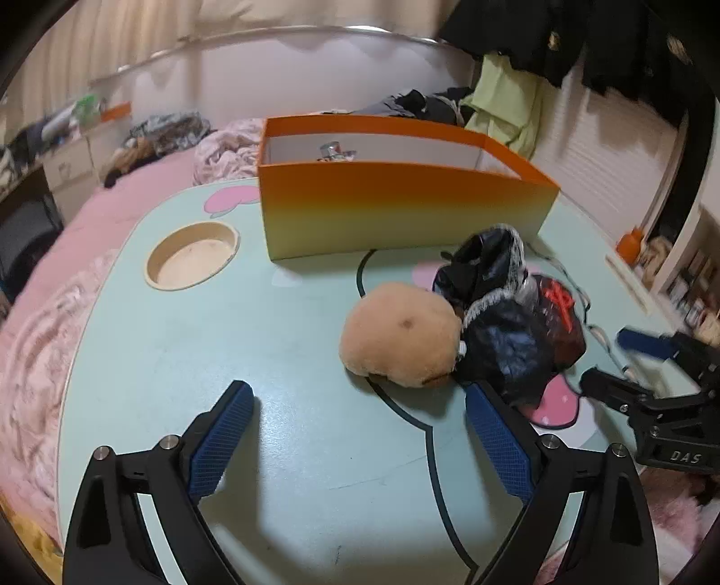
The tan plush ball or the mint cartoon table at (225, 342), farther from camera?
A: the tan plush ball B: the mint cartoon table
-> B: the mint cartoon table
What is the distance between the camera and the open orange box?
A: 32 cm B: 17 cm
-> B: 17 cm
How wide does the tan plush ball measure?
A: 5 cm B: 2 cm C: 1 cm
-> A: 5 cm
